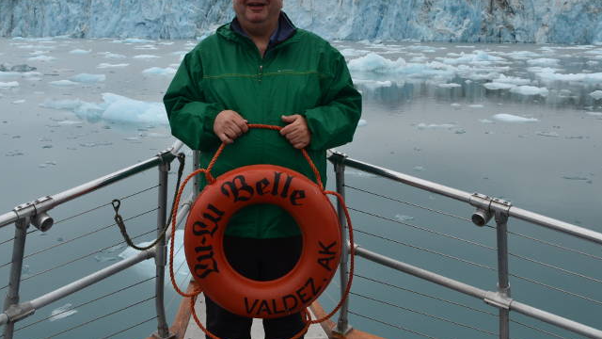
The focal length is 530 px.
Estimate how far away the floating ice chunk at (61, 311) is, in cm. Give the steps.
Endpoints: (48, 319), (74, 307)
Physical size ≈ 20.1 cm
Size in pixels = √((74 - 48)² + (319 - 307)²) = 29 px
Depth = focal length × physical size / size in pixels = 530 × 20.1 / 29 = 367.3 cm
